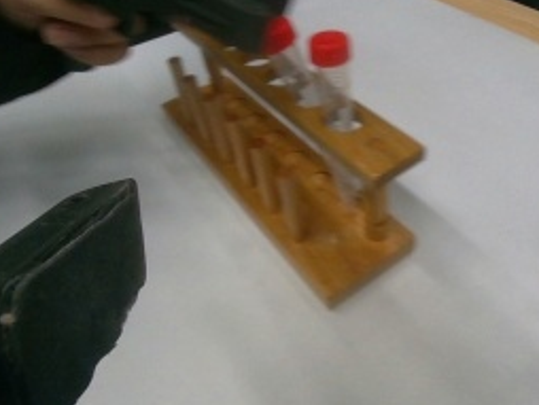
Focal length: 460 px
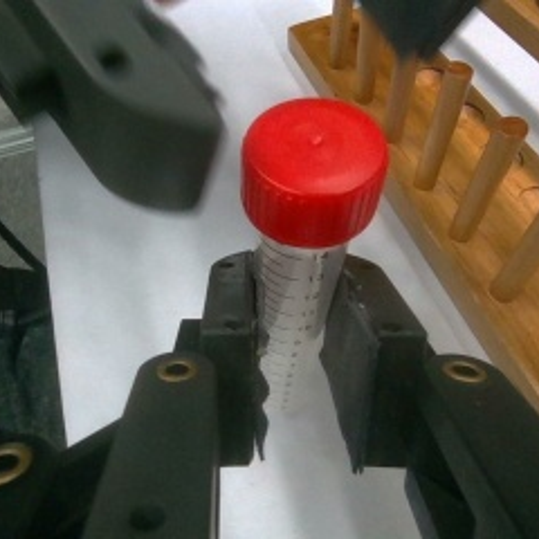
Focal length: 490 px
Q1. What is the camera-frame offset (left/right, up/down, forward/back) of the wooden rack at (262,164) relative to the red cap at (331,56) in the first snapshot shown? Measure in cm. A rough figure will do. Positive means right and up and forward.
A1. [-4, -5, 5]

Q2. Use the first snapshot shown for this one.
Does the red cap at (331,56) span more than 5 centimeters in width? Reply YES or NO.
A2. NO

